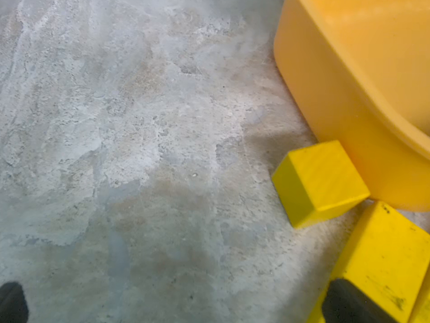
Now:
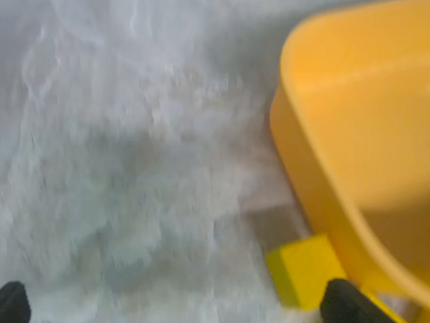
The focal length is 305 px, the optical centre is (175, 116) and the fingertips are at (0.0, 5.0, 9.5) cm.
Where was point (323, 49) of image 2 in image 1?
out of view
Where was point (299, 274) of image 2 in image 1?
[311, 176]
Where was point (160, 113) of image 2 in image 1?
[159, 48]
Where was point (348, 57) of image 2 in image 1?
out of view
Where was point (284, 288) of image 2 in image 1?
[295, 194]
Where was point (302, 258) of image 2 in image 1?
[314, 160]
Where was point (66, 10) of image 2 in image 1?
out of view
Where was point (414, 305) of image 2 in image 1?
out of view
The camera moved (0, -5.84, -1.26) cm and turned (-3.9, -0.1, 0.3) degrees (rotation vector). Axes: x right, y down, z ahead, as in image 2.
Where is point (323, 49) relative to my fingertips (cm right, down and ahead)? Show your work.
In image 1: out of view, so can't triangulate
Estimated depth ≈ 22.1 cm
Right of the camera ≈ 10.8 cm
Down from the camera ≈ -4.5 cm
From the fingertips = (right, down, depth) - fingertips = (10.8, -4.5, 22.1) - (0.0, 5.0, 9.5) = (10.8, -9.5, 12.6) cm
Between the fingers? no
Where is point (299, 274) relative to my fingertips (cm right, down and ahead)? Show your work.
In image 1: (311, 176)
Lens distortion: small
With the camera's turn undone = (311, 176) rotated by (3.9, 0.1, -0.3) degrees = (310, 154)
Disparity in y = 154 - 274 = -120 px
Pixels from centre = 154 - 116 = 38 px
Depth = (focal length * move down - pixels from centre * move ahead) / disparity = (305 * (-5.84) - 38 * (-1.26)) / (-120) = (-1781.2 - (-47.88)) / (-120) = -1733.32 / (-120) = 14.4 cm
Right of the camera ≈ 5.9 cm
Down from the camera ≈ 7.0 cm
From the fingertips = (right, down, depth) - fingertips = (5.9, 7.0, 14.4) - (0.0, 5.0, 9.5) = (5.9, 2.0, 4.9) cm
Between the fingers? no
